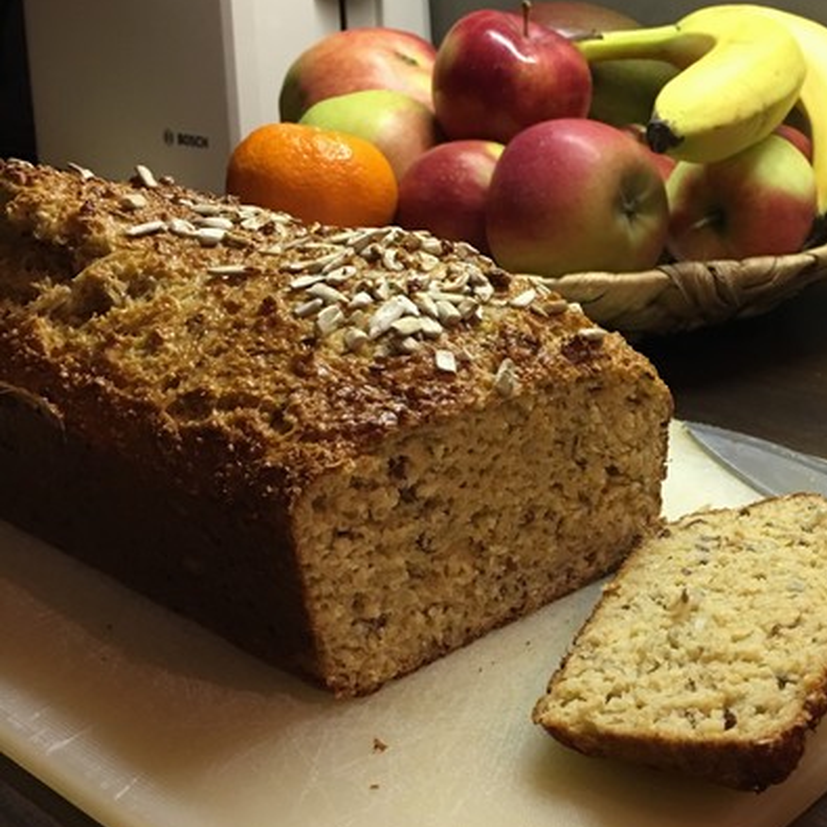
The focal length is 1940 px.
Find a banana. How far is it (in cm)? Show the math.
Position in the image: (714, 78)
Edge pixels: (589, 61), (802, 82)
Size in pixels = sqrt((802 - 589)**2 + (82 - 61)**2) = 214 px
Actual size ~ 8.9 cm
Distance = focal length * actual size / size in pixels = 1940 * 8.9 / 214 = 80.7 cm
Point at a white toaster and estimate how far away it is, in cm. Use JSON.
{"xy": [197, 5], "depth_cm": 98.3}
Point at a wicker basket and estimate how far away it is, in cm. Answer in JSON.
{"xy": [706, 285], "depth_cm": 78.0}
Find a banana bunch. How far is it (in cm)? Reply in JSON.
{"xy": [763, 91], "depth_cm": 80.0}
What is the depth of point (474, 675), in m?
0.608
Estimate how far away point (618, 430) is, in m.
0.645
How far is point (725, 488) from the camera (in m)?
0.702
